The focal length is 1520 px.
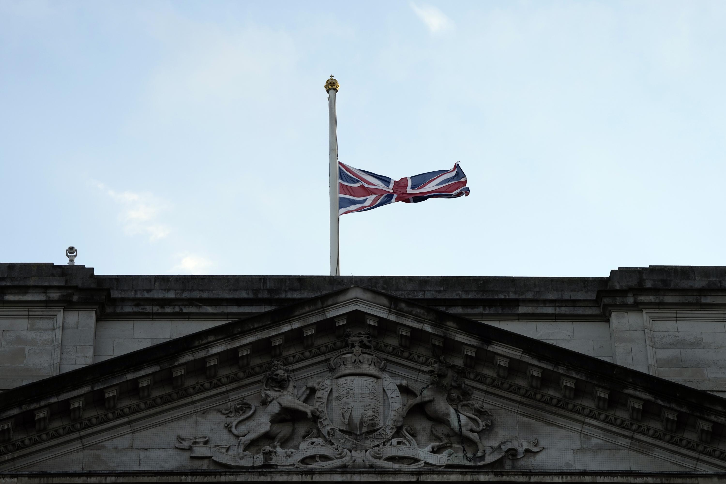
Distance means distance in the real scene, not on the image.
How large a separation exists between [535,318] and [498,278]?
1.20m

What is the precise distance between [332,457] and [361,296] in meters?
3.22

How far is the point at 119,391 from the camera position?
2820cm

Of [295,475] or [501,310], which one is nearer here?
[295,475]

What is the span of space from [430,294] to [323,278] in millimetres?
2294

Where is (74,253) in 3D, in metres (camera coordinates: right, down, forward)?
(-6.47, 0.25, 34.16)

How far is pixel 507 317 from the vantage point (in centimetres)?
3212

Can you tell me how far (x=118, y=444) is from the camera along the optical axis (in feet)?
92.1

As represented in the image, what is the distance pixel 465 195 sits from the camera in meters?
35.9

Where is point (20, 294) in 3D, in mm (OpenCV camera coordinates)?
(-7150, 1094, 31781)

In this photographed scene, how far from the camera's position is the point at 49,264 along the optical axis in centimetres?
3222

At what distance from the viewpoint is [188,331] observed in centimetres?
3192

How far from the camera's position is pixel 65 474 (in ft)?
89.1

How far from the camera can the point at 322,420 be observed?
1108 inches

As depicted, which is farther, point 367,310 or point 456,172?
point 456,172

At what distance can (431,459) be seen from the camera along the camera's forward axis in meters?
27.6

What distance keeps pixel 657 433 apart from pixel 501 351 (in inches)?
127

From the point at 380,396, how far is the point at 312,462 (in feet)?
6.14

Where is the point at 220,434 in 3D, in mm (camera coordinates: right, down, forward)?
(-2634, 3557, 28188)

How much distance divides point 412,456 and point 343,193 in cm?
958
